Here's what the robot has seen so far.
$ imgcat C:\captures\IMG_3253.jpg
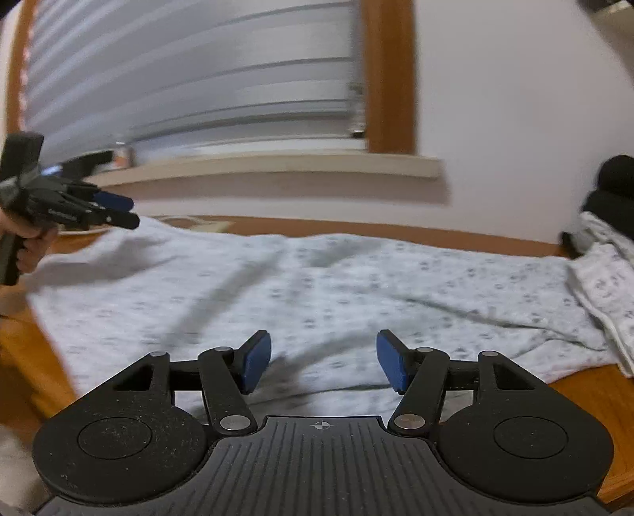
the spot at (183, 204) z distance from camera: 524 mm
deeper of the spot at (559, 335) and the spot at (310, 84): the spot at (310, 84)
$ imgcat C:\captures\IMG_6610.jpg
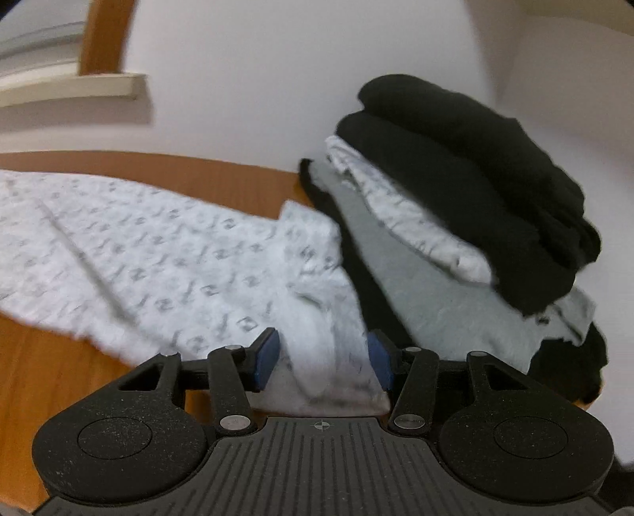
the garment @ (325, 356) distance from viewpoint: 134 mm
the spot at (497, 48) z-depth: 329 mm
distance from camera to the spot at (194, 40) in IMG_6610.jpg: 270 mm
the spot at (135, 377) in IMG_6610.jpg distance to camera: 70 mm
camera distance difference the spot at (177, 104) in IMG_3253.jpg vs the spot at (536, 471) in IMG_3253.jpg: 472 mm
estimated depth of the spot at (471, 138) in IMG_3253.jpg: 374 mm
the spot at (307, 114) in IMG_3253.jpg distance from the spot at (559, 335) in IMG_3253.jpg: 486 mm
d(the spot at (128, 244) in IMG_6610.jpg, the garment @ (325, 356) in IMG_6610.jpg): 163 mm
